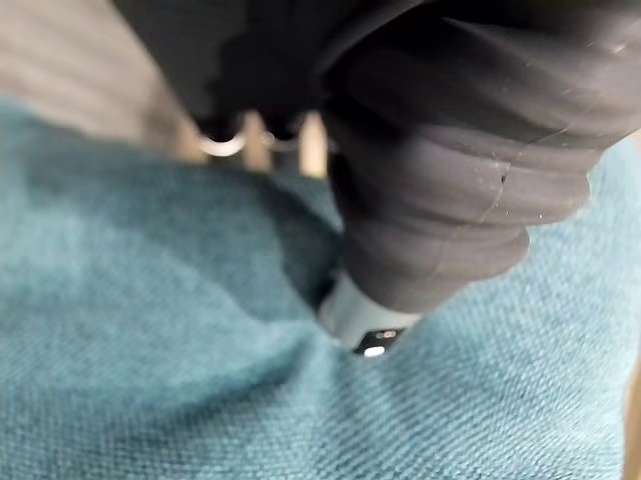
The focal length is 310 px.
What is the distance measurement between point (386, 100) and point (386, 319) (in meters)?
0.050

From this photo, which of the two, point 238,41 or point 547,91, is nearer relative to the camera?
point 547,91

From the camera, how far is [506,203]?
6.2 cm

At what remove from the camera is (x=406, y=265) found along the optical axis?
0.229 ft

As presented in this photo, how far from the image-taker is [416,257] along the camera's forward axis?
0.224ft

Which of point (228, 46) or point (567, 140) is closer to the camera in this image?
point (567, 140)

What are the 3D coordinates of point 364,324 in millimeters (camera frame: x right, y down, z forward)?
(10, 17, 82)

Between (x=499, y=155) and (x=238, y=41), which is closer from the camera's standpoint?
(x=499, y=155)

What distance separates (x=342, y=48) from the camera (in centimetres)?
6.1

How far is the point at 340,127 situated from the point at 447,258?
37 mm

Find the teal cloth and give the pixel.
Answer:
[150, 331]

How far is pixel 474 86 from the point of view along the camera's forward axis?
51mm

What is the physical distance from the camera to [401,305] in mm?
77

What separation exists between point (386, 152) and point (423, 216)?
15 mm

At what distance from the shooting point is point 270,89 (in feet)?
0.356

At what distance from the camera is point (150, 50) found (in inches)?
4.33

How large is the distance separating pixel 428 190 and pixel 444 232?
0.011 meters

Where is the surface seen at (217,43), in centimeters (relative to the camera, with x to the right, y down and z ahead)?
(-3.2, -6.3, 9.3)
